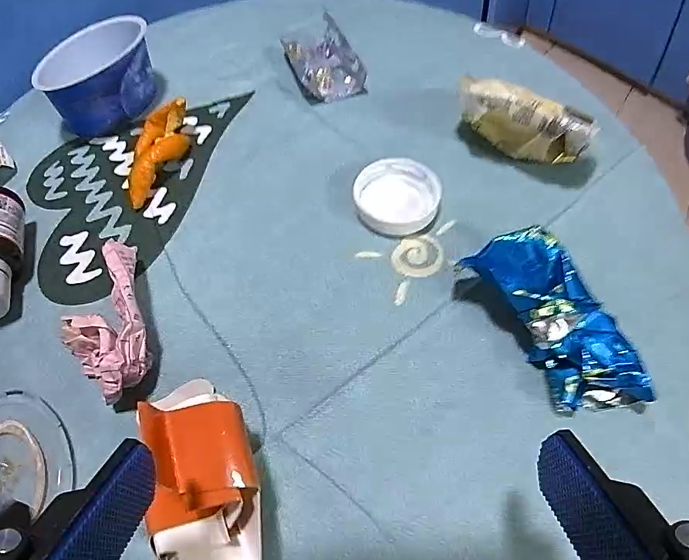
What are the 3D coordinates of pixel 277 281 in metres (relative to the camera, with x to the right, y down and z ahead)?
(-0.030, 0.000, 0.208)

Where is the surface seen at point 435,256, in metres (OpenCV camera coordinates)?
(0.041, -0.011, 0.209)

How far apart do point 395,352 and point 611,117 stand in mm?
218

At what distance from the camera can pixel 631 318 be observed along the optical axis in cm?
18.5

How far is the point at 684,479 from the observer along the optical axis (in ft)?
0.474

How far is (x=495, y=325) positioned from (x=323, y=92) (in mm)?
173

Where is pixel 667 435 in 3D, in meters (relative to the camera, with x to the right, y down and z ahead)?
(0.134, 0.063, 0.156)

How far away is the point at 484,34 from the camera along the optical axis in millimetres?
315

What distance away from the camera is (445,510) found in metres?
0.152

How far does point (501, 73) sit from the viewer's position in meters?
0.285

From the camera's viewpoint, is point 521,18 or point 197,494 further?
point 521,18

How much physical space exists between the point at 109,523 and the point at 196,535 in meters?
0.063

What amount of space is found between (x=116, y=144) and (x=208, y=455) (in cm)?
22.2

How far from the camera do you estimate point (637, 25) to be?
3.447ft

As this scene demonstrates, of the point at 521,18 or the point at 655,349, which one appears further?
the point at 521,18

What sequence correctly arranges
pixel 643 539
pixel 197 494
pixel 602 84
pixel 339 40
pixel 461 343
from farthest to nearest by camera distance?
pixel 602 84 > pixel 339 40 > pixel 461 343 > pixel 197 494 > pixel 643 539

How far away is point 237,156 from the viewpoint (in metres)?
0.253

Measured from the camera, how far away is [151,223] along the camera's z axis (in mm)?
232

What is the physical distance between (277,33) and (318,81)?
94 mm

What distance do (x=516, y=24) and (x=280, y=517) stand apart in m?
1.537

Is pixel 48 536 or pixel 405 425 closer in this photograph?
pixel 48 536

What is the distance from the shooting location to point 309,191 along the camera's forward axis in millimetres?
235

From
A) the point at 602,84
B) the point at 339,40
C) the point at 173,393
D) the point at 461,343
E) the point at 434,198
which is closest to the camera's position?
the point at 173,393
